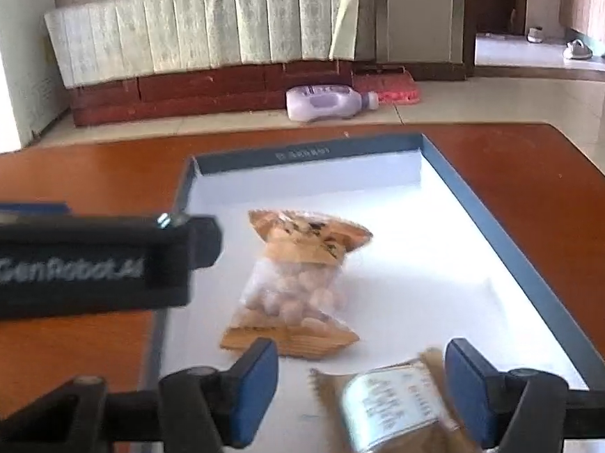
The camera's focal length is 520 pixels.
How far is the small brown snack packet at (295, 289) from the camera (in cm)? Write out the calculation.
Physical size ≈ 6.9 cm
Opposite edges: (287, 356), (305, 213)
Apparent size = √((305 - 287)² + (356 - 213)²) = 144 px
Distance from the camera = focal length × physical size / apparent size = 520 × 6.9 / 144 = 24.9 cm
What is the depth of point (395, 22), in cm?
210.2
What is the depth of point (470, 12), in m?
2.101
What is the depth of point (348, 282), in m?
0.287
